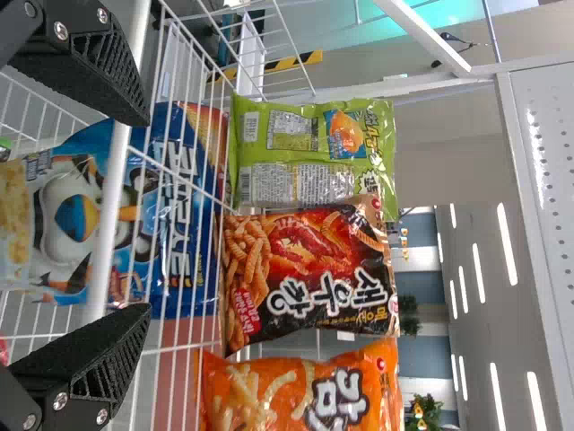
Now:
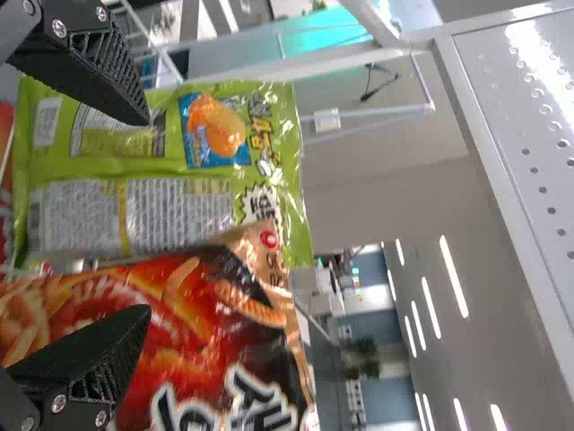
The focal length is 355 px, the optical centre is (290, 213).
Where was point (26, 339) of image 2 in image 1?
[258, 244]
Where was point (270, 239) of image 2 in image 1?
[376, 203]
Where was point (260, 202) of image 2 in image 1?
[370, 180]
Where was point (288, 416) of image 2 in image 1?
[383, 295]
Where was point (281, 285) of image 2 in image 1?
[381, 230]
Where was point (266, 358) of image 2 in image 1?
[373, 266]
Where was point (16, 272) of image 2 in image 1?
[234, 210]
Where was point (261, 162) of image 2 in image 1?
[371, 156]
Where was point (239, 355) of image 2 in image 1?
[361, 262]
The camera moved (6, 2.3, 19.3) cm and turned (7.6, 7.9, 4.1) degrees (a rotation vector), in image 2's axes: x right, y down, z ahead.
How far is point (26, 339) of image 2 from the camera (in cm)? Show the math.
Match in image 1: (258, 244)
Lens distortion: small
Corrected for the turn = (258, 244) rotated by (-7.6, -7.9, -4.1) degrees = (211, 298)
Shift in x = 211 - 26 = 185 px
Pixels from centre = 211 - 290 = -79 px
Depth = (focal length * move right - pixels from centre * move ahead) / shift = (355 * 6 - (-79) * 19.3) / 185 = (2130 - (-1524.7)) / 185 = 3654.7 / 185 = 19.8 cm
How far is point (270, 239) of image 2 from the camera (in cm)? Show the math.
Match in image 1: (376, 203)
Lens distortion: small
Corrected for the turn = (376, 203) rotated by (-7.6, -7.9, -4.1) degrees = (327, 246)
Shift in x = 327 - 270 = 57 px
Pixels from centre = 327 - 290 = 37 px
Depth = (focal length * move right - pixels from centre * move ahead) / shift = (355 * 6 - 37 * 19.3) / 57 = (2130 - 714.1) / 57 = 1415.9 / 57 = 24.8 cm
